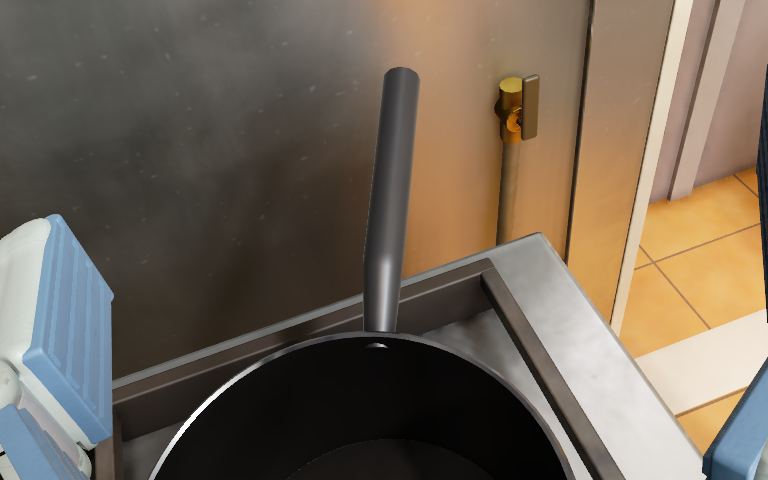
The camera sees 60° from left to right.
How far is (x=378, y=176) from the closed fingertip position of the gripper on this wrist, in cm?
21.7

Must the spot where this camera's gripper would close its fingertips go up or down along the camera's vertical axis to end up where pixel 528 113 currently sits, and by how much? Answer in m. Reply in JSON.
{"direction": "up", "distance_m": 0.104}

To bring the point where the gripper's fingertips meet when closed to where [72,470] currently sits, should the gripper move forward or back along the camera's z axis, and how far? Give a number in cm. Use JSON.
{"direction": "back", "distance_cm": 3.9}

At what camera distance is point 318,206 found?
66.2 cm

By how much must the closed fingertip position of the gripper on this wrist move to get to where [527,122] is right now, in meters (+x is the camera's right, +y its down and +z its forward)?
(0.126, -0.097, 0.478)

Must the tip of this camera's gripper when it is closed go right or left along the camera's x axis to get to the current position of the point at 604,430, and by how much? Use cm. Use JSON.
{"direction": "right", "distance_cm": 13.1}

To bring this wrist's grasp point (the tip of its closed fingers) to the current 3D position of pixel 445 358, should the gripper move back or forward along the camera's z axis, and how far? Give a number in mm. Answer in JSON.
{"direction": "forward", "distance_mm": 168}

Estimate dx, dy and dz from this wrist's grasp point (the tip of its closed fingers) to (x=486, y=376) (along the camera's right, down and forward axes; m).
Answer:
(0.040, 0.066, 0.156)

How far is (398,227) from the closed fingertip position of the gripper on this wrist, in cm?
19.9

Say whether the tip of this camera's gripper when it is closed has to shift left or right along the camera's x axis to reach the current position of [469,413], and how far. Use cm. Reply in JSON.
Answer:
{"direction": "right", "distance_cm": 3.8}

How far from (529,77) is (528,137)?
0.064 meters

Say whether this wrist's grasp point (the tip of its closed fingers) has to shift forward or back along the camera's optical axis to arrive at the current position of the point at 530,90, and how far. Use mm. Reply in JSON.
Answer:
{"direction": "forward", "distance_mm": 454}

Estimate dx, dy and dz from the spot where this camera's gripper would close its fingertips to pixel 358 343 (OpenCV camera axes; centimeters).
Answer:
(-1.4, 5.6, 17.8)

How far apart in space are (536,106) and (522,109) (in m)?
0.013

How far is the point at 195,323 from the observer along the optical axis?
71.9cm

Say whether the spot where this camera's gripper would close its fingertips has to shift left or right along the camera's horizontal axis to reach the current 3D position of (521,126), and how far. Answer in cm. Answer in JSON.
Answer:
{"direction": "right", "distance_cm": 12.2}

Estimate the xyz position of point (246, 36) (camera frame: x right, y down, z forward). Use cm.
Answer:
(-10.6, -15.7, 51.8)

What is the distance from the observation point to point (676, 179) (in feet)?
5.344

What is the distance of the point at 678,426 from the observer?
404 mm

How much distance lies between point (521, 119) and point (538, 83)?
0.126 feet
